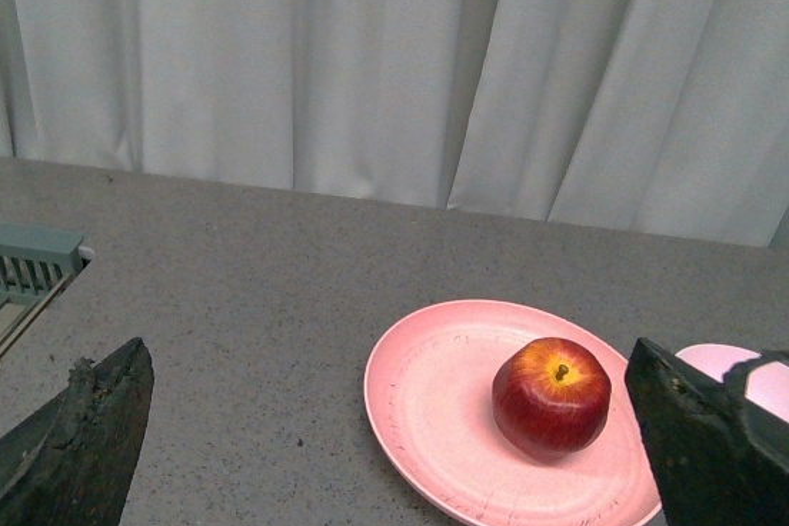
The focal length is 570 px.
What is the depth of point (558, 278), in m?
0.62
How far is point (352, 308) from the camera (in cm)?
55.5
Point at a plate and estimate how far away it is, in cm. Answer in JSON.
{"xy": [435, 362], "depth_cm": 48.9}
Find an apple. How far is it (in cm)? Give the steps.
Pixel: (552, 388)
Opposite edges: (503, 435), (599, 363)
Span in pixels = sqrt((599 - 503)**2 + (435 - 363)**2) = 120 px
Physical span ~ 8.3 cm
Depth = focal length * physical span / span in pixels = 570 * 8.3 / 120 = 39.4 cm
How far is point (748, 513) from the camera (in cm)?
7.3
